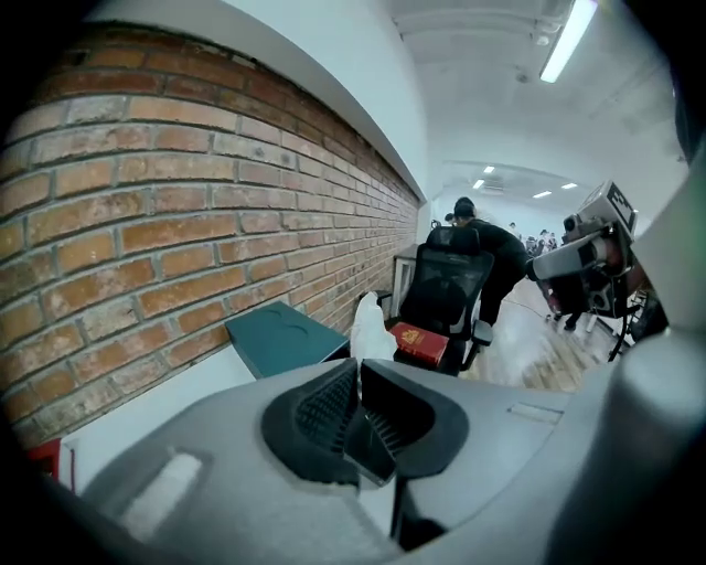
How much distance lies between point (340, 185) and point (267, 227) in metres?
0.380

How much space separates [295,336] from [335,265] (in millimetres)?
434

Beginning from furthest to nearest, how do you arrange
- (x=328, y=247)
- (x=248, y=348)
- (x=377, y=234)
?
(x=377, y=234) → (x=328, y=247) → (x=248, y=348)

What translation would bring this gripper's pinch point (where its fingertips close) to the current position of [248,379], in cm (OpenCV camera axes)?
(-21.1, 13.5, 14.7)

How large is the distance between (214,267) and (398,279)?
4.748ft

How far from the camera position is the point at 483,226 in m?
1.220

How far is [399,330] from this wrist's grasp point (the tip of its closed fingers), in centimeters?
76.3

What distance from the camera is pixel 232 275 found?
327 mm

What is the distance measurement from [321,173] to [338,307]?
0.556m

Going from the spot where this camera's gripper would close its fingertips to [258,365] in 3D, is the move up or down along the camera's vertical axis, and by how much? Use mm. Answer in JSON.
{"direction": "down", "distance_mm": 78}

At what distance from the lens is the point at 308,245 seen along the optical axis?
53.1cm

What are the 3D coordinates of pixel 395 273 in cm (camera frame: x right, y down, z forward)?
(37.3, -6.3, 154.9)

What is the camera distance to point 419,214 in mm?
2447

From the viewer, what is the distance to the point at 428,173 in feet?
7.385

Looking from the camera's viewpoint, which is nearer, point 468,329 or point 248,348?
point 248,348

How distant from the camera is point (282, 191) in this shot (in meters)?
0.402

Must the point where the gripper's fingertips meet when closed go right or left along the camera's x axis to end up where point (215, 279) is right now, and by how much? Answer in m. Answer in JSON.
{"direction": "left", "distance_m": 0.306}

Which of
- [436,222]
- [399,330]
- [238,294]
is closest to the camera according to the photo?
[238,294]

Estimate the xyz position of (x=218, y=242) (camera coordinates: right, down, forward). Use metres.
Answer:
(-0.286, -0.079, 0.287)

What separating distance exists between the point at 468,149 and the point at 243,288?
3.144 metres

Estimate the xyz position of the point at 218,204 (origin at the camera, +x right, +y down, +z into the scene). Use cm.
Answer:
(-28.2, -15.5, 27.0)

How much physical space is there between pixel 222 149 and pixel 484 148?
3.107 metres

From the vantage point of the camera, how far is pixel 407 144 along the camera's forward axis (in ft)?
3.051

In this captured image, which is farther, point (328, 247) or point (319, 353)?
point (328, 247)

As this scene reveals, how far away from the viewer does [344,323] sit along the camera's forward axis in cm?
84.6

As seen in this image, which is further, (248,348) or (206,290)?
(206,290)

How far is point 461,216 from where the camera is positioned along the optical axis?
145.0 centimetres
